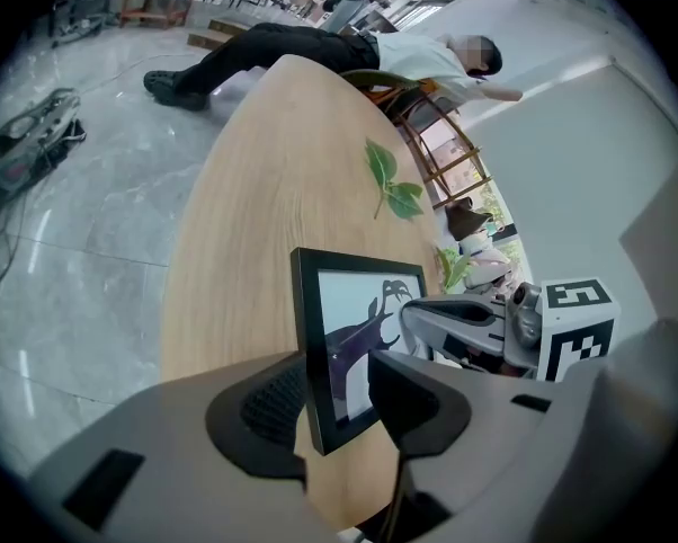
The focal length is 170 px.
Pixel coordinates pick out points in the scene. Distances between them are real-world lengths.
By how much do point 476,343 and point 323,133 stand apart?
0.311 metres

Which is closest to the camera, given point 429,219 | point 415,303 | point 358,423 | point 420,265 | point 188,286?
point 188,286

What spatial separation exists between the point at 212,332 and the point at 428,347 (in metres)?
0.257

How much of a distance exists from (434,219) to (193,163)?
0.899m

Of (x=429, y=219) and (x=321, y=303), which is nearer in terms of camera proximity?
(x=321, y=303)

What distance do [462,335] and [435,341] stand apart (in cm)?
2.9

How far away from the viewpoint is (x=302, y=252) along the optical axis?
0.131m

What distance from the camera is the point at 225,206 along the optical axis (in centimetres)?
10.9

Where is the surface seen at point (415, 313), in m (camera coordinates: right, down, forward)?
(0.078, 0.044, 0.165)

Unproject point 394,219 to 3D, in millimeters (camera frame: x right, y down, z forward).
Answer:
(91, -85, 264)

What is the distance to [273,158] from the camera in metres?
0.146

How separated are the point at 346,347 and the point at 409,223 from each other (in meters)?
0.256

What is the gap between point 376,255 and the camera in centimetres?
20.7

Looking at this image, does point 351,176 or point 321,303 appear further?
point 351,176

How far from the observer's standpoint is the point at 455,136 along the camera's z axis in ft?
2.349

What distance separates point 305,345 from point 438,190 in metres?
1.162

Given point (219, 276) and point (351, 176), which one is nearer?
point (219, 276)

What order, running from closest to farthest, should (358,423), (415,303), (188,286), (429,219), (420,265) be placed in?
(188,286), (358,423), (415,303), (420,265), (429,219)

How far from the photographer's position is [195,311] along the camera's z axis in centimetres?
8.3

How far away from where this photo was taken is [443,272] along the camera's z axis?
0.323 meters

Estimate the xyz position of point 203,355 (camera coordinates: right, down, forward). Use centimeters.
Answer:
(-8.0, 5.0, 7.9)

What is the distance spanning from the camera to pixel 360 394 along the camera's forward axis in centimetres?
13.6

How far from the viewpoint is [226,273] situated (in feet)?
0.331
